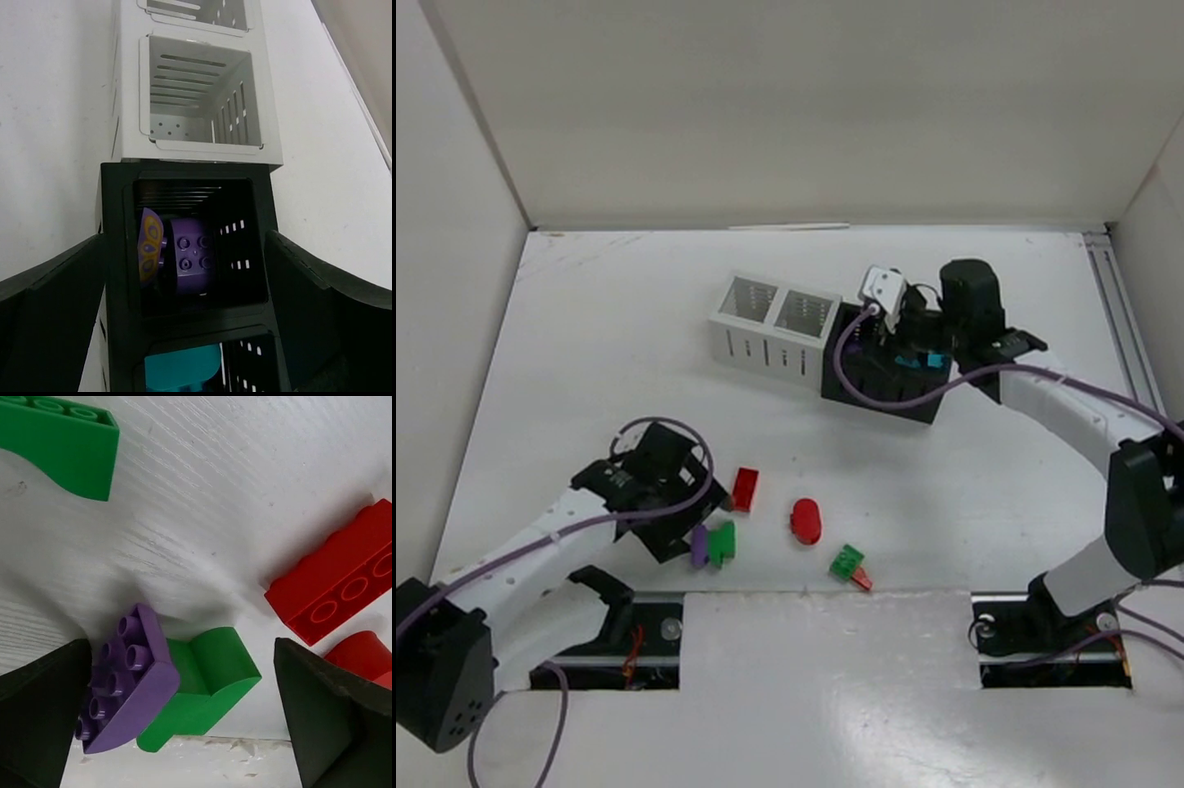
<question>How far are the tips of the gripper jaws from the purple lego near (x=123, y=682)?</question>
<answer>3.1 centimeters</answer>
